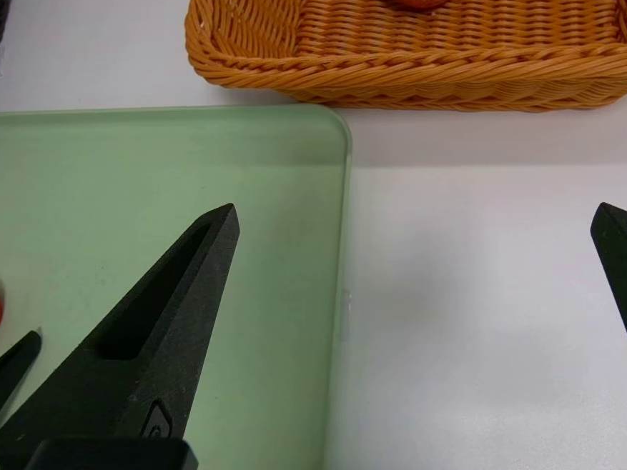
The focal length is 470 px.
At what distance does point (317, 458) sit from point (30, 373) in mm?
198

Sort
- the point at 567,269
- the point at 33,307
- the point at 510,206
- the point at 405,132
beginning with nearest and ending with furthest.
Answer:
the point at 567,269 → the point at 510,206 → the point at 405,132 → the point at 33,307

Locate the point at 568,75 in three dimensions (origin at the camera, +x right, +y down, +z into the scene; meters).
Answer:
(0.126, -0.079, 0.215)

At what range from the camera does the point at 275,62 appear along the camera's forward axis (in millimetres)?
253

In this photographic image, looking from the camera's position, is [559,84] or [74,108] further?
[74,108]

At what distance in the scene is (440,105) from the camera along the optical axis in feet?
1.005

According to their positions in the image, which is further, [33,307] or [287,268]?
[33,307]

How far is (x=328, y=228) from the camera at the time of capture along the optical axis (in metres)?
0.307

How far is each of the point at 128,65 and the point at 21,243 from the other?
15.8 cm

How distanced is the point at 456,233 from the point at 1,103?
0.380 meters

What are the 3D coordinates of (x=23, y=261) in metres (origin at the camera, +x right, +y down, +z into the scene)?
(-0.202, 0.019, 0.355)

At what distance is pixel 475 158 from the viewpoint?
0.300m

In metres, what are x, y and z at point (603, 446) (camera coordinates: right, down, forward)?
(0.156, 0.114, 0.229)

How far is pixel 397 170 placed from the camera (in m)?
0.311

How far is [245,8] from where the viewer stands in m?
0.305

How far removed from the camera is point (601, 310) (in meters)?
0.251

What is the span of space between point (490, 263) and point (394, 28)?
0.593ft

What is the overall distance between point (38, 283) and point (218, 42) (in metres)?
0.210

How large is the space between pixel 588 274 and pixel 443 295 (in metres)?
0.088

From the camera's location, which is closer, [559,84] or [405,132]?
[559,84]

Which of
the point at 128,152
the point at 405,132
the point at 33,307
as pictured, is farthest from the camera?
the point at 128,152

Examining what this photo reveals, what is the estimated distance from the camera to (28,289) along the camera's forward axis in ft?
1.135

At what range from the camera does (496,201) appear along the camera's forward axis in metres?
0.287
